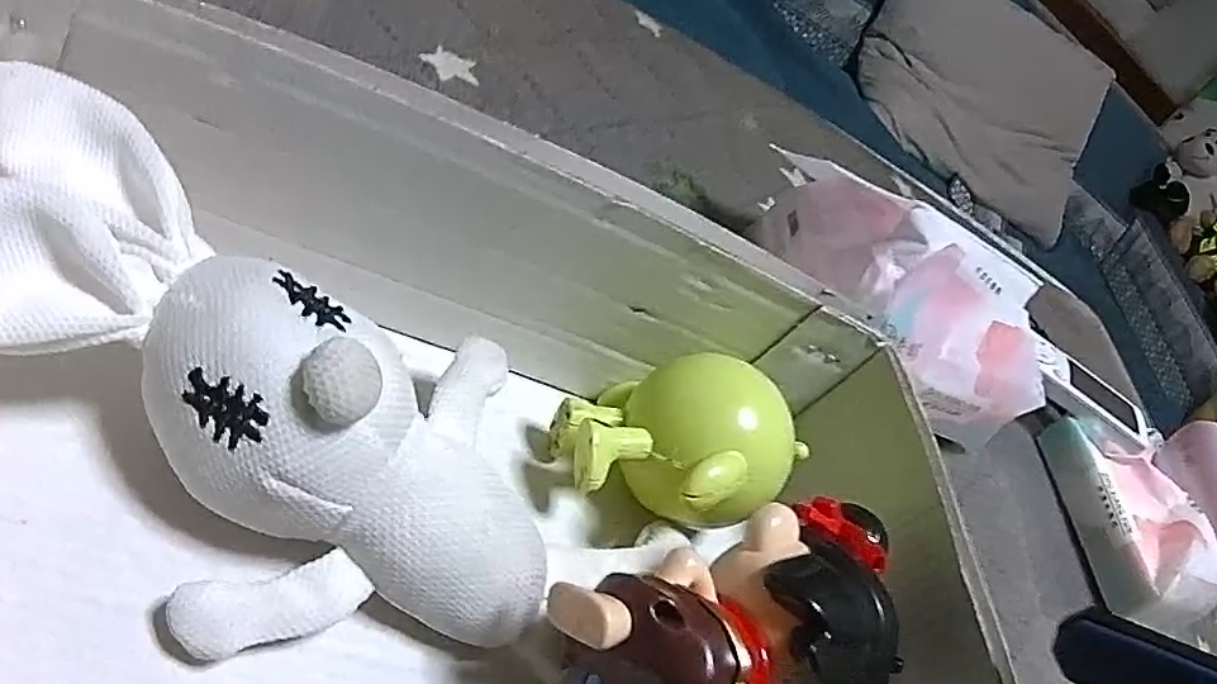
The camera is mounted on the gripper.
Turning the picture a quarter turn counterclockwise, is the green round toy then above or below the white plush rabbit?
above
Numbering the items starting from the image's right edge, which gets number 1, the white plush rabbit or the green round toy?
the green round toy
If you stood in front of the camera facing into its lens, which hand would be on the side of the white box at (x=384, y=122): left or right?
right
